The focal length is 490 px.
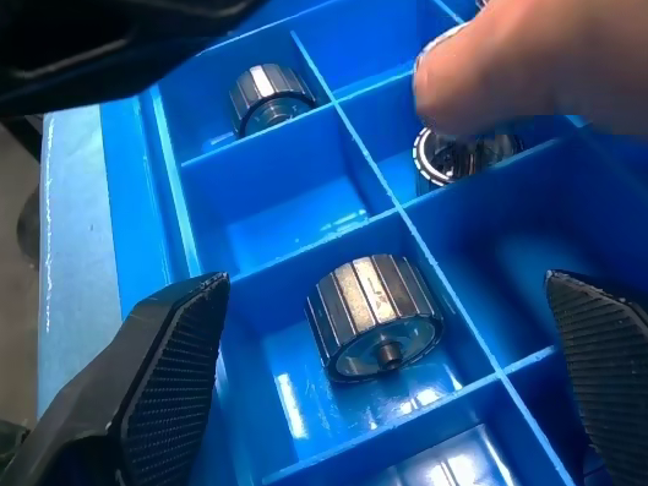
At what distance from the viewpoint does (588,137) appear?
5.04 inches

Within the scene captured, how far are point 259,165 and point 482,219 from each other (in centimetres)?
7.6

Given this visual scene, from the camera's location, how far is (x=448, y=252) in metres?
0.154

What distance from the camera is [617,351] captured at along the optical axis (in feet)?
0.248

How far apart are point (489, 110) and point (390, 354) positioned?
2.60 inches

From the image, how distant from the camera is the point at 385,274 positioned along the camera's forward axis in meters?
0.125

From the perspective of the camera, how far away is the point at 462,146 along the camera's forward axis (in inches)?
5.70

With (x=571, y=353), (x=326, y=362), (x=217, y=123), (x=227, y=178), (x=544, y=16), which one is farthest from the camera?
(x=217, y=123)

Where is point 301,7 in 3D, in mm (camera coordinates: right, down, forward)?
(-8, -90, 182)

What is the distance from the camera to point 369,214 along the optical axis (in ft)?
0.570

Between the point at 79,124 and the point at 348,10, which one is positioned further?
the point at 79,124

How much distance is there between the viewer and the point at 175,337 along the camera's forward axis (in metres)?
0.073

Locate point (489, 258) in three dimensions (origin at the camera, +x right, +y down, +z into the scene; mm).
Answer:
(53, 5, 154)

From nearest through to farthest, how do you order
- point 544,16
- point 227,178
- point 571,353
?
point 544,16, point 571,353, point 227,178

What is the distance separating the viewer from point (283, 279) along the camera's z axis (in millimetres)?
136

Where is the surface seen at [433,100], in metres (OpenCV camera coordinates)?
(0.023, -0.029, 0.099)

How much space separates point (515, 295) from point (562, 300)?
0.177 feet

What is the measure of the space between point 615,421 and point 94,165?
0.761 ft

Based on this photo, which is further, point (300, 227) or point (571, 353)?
point (300, 227)

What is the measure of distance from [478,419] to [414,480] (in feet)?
0.076

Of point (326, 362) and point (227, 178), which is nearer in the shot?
point (326, 362)

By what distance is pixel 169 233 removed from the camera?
129 millimetres

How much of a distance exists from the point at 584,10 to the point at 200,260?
0.339 feet
